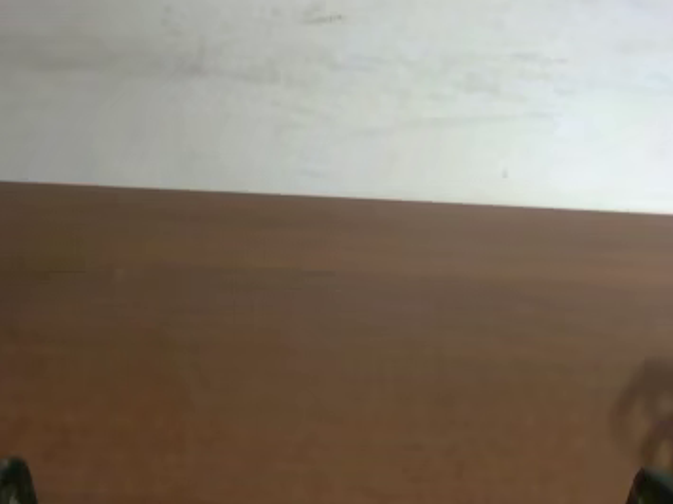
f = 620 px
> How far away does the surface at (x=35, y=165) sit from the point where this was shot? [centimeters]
64.2
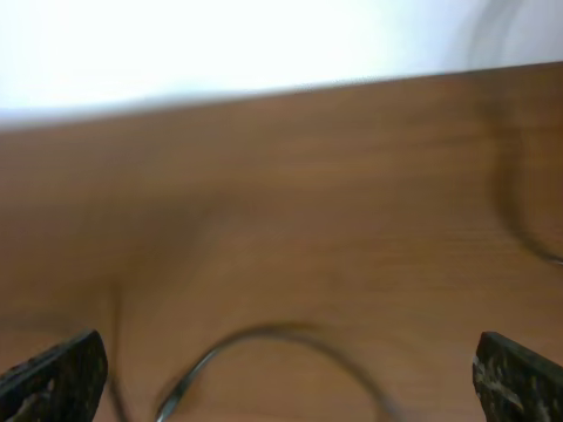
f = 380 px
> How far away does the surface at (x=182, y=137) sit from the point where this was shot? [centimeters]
49.7
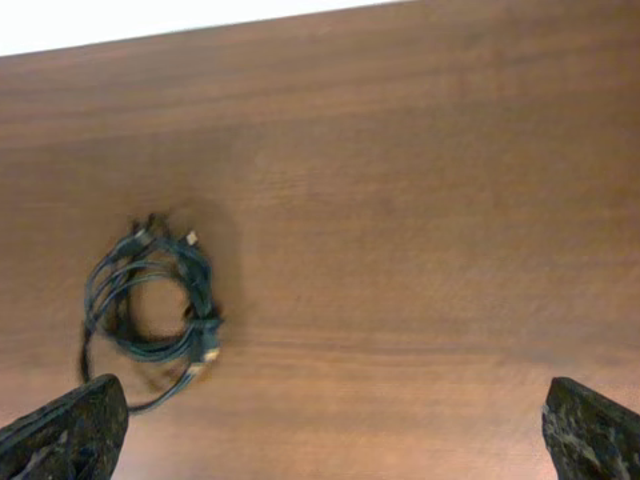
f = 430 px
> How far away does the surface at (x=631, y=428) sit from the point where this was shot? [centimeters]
6.7
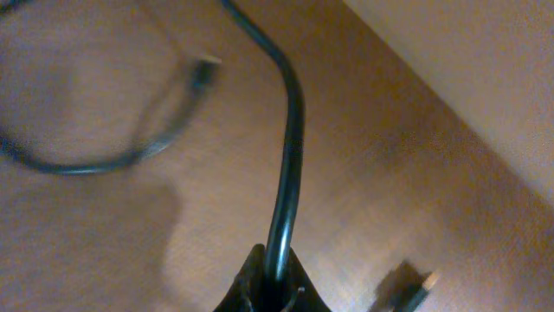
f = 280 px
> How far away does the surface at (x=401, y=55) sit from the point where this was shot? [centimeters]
24.9
